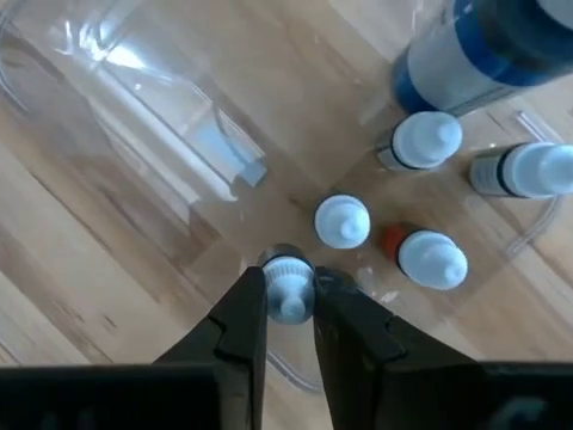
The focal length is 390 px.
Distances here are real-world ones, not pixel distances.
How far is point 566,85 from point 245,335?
6.57 inches

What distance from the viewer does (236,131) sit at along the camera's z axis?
16.4 centimetres

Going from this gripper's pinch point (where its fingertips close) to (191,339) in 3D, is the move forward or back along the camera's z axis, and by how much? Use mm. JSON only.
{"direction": "back", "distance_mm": 45}

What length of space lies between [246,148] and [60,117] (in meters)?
0.09

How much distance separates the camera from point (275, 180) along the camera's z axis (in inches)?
6.52

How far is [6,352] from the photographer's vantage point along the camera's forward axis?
17.3 centimetres

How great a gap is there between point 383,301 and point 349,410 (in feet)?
0.33

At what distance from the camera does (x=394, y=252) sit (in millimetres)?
154

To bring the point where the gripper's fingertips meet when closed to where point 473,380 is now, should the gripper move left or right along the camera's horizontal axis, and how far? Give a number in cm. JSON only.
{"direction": "right", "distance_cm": 1.7}

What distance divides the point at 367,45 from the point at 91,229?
0.469 feet

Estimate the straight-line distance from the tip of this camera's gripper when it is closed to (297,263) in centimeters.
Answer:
0.5

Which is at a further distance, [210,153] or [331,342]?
[210,153]

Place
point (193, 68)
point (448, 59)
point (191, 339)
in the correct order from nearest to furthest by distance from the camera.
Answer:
point (191, 339)
point (448, 59)
point (193, 68)

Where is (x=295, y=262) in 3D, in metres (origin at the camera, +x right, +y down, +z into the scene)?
(0.002, 0.013, 0.111)

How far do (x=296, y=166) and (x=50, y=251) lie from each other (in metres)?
0.12

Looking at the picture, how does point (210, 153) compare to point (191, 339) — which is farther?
point (210, 153)

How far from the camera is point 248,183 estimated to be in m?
0.17

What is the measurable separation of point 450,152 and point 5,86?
186 mm

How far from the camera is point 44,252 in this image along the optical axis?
0.555 feet

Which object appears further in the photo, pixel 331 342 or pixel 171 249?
pixel 171 249

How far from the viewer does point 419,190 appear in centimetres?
16.5

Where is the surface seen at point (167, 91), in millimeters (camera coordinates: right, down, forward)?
(-51, -53, 162)

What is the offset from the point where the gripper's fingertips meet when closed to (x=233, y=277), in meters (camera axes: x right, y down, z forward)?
(-0.025, 0.009, 0.060)

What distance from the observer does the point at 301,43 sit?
0.525 feet

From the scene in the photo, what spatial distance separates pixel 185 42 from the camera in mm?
161

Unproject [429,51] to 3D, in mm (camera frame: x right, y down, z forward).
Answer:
(43, -49, 119)

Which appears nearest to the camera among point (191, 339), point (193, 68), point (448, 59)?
point (191, 339)
